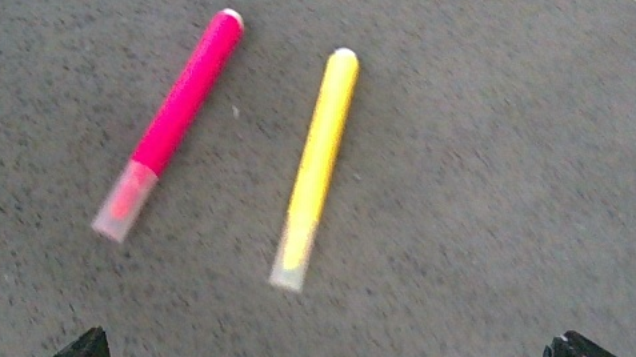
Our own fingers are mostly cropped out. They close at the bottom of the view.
Distance from the fingertips to the pink pen seen at x=158, y=147: 18.0 cm.
